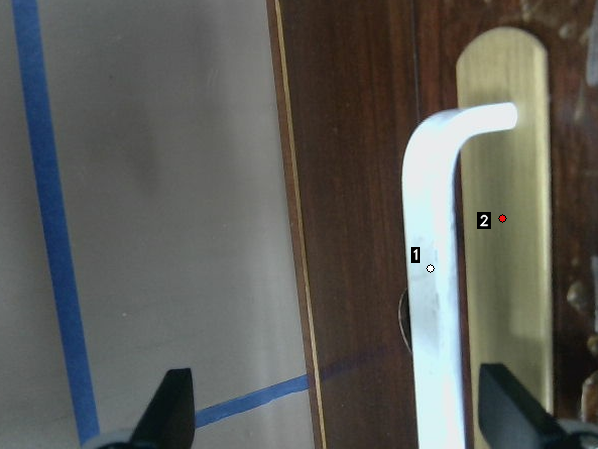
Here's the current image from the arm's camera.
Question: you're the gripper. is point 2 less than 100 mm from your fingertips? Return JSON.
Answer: {"estimate": true}

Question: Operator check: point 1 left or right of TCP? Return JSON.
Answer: {"estimate": "right"}

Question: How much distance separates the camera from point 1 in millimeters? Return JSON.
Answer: {"estimate_mm": 127}

